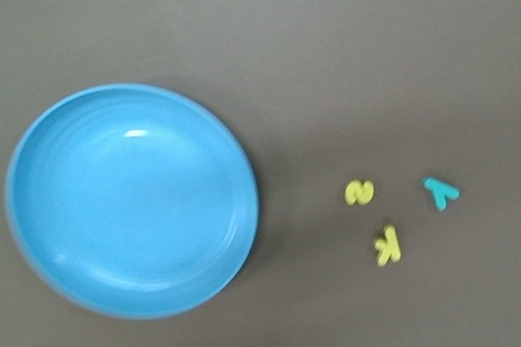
The blue plate width? A rough figure will do.
Answer:
Around 197 mm.
